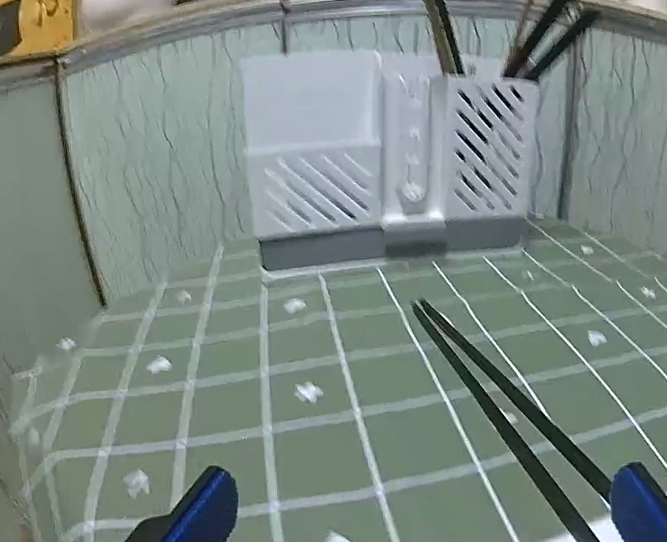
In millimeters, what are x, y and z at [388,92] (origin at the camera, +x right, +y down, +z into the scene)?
(37, -140, 335)

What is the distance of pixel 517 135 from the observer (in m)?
0.35

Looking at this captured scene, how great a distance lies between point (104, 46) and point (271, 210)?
0.61 m

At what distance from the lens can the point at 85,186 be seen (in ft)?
2.59

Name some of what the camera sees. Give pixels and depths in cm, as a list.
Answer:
- white slotted utensil holder (389, 172): 36.1 cm
- green checked tablecloth (303, 449): 21.3 cm

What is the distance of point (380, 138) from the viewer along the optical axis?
34.8 cm

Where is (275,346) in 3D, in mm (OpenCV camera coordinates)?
(-38, 49, 295)

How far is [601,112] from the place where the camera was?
2.020 feet

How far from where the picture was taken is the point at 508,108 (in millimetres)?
340

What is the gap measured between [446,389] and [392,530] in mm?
95

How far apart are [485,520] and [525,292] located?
0.690 ft

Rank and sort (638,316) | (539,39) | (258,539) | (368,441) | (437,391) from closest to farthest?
1. (258,539)
2. (368,441)
3. (437,391)
4. (638,316)
5. (539,39)

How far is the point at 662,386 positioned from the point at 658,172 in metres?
0.60

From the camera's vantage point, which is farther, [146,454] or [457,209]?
[457,209]

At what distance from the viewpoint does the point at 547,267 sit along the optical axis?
37.7 cm

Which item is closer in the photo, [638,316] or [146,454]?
[146,454]

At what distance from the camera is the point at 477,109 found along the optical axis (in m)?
0.34

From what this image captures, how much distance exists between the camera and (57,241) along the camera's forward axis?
759 mm
